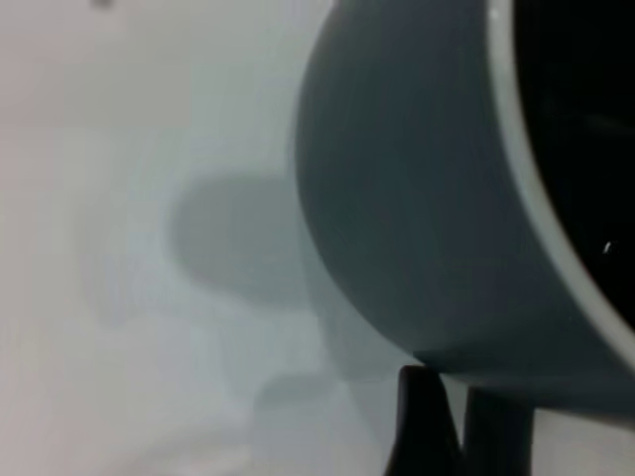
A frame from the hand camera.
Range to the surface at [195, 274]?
Roughly 5.8 in.
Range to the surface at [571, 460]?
Roughly 6.6 in.
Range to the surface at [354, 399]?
Roughly 6.1 in.
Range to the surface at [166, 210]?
Roughly 5.8 in.
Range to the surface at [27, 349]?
Roughly 5.5 in.
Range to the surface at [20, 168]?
Roughly 5.5 in.
